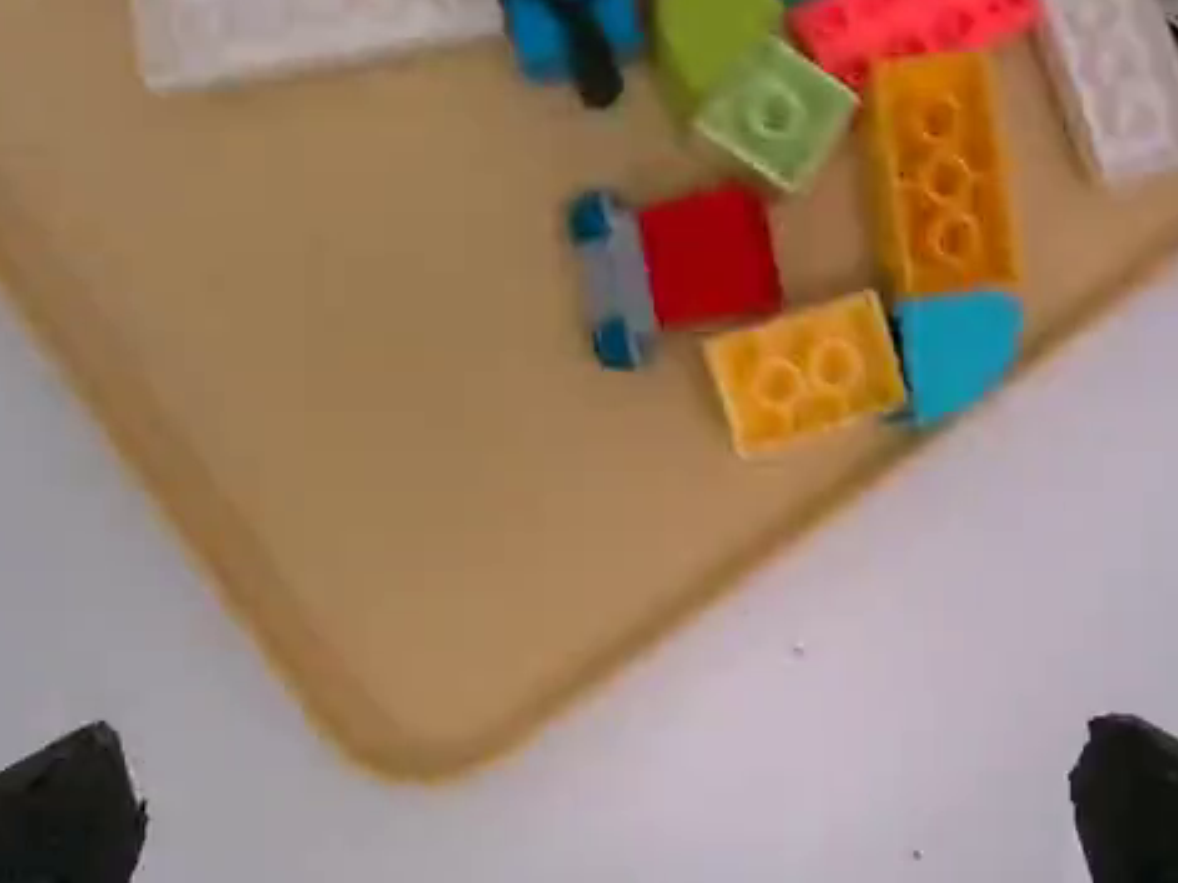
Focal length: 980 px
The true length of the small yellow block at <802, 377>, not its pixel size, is 4.9 centimeters.
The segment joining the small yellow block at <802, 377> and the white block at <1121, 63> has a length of 13.1 centimeters.
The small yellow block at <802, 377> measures 3.5 centimeters across.
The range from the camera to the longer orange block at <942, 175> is 26.4 centimeters.
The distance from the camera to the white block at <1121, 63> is 27.5 centimeters.
